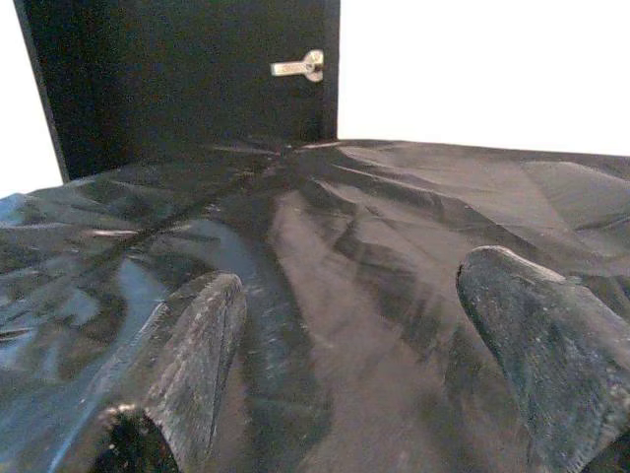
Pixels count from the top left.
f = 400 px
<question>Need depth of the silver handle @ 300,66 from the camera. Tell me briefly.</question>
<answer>The silver handle @ 300,66 is at a depth of 83.5 cm.</answer>
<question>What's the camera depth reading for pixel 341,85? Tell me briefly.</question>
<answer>The camera sees pixel 341,85 at a depth of 77.1 cm.</answer>
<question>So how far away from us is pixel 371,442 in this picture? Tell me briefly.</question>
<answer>Pixel 371,442 sits 13.9 cm from the camera.</answer>
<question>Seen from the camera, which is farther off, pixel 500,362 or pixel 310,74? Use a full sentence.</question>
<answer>In terms of distance to the camera, between pixel 500,362 and pixel 310,74 the larger belongs to pixel 310,74.</answer>
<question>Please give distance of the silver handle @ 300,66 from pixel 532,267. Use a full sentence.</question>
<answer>Measured in 3D, the distance from the silver handle @ 300,66 to pixel 532,267 is 83.9 cm.</answer>
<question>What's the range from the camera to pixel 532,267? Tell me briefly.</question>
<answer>Pixel 532,267 has a depth from the camera of 8.4 cm.</answer>
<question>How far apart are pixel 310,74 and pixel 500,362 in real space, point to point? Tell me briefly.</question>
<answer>The 3D distance between pixel 310,74 and pixel 500,362 comes to 83.6 cm.</answer>
